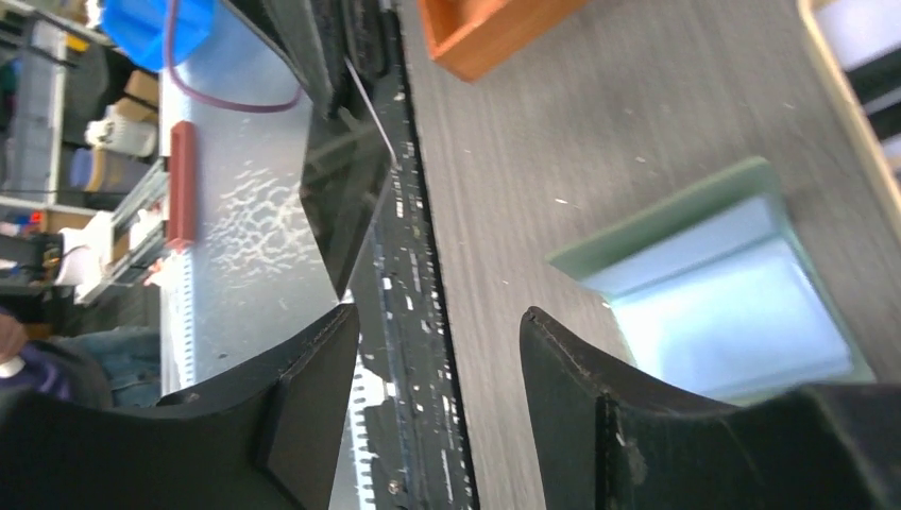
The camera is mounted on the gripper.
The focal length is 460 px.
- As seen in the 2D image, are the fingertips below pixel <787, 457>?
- No.
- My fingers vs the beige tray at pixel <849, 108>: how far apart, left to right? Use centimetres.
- The TCP must translate sideways to align with the beige tray at pixel <849, 108>, by 17.7 centimetres right.
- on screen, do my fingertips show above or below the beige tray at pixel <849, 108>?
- The fingertips appear below the beige tray at pixel <849, 108> in the camera image.
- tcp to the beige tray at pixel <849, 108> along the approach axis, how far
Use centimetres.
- The approach-axis offset between the TCP and the beige tray at pixel <849, 108> is 9.3 centimetres.
